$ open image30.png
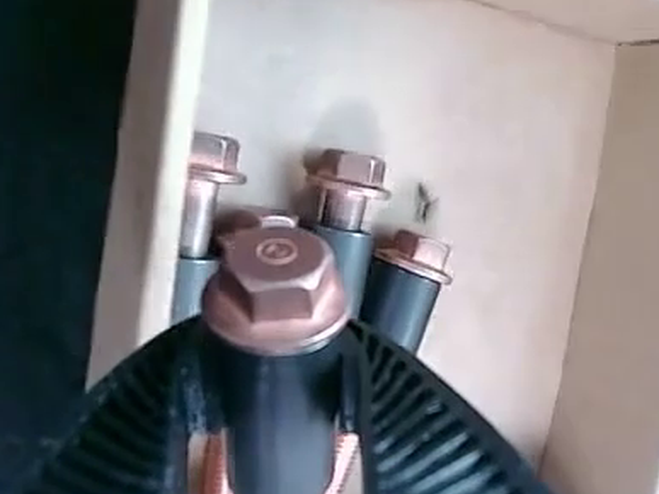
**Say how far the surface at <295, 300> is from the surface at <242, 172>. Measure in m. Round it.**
about 0.10 metres

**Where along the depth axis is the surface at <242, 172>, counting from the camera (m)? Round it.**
about 0.20 metres

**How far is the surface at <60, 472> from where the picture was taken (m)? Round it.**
about 0.09 metres

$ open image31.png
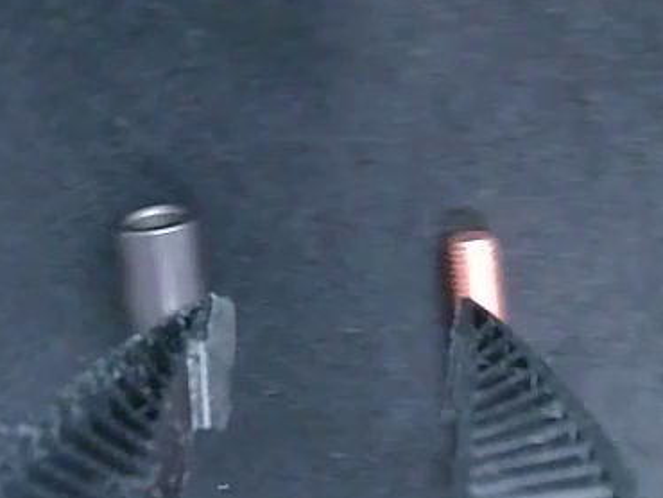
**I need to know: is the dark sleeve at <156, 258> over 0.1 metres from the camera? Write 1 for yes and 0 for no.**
1

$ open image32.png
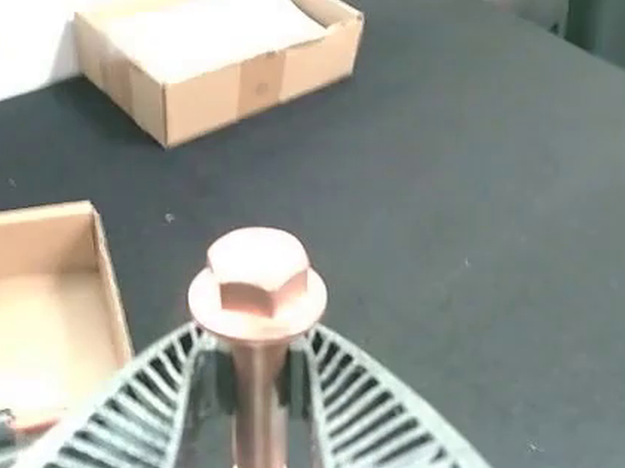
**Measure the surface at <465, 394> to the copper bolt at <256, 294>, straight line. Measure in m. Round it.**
about 0.29 metres

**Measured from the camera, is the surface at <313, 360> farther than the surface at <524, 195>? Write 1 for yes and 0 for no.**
0

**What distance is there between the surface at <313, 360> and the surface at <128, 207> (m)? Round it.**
about 0.33 metres

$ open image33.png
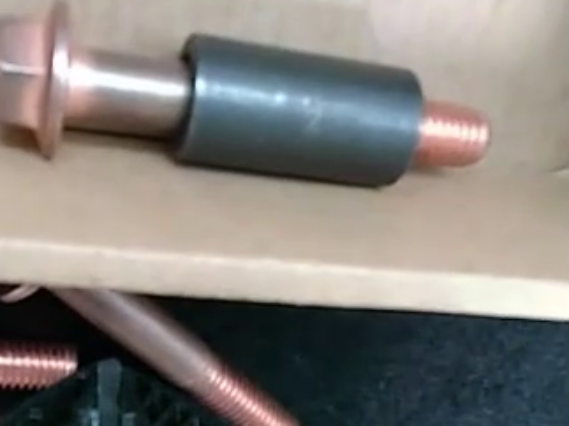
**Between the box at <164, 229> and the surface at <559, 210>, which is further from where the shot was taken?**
the surface at <559, 210>

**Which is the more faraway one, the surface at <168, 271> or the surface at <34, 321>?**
the surface at <34, 321>

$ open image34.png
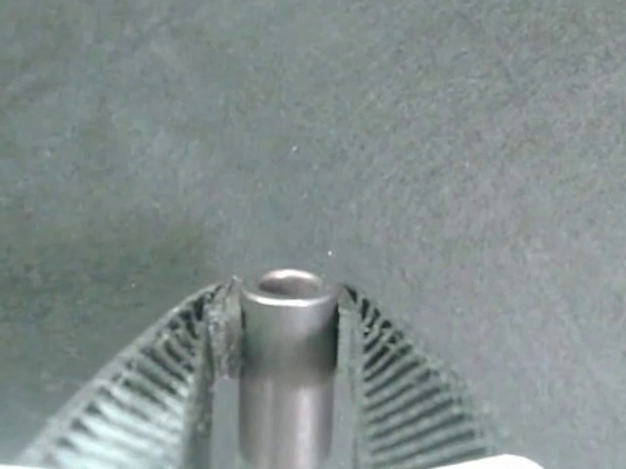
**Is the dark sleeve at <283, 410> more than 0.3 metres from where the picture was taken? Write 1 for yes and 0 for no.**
0

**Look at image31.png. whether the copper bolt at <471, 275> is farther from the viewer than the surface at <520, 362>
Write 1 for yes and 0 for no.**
1

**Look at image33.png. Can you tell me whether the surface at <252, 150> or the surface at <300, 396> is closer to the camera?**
the surface at <252, 150>

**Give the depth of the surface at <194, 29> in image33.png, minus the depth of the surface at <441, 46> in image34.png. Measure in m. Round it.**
-0.05 metres

